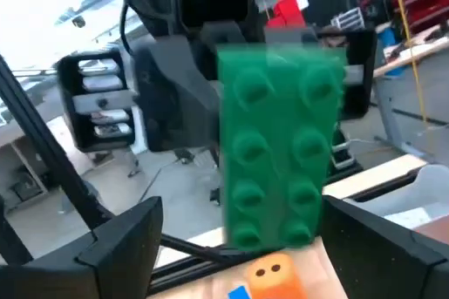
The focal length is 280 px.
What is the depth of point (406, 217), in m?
0.522
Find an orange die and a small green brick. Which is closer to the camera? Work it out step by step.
Orange die: pixel (278, 296), depth: about 44.0 cm
Small green brick: pixel (282, 81), depth: about 8.2 cm
Compare the depths: 8.2 < 44.0
Closer to the camera: small green brick
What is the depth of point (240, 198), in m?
0.096
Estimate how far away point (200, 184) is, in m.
3.564
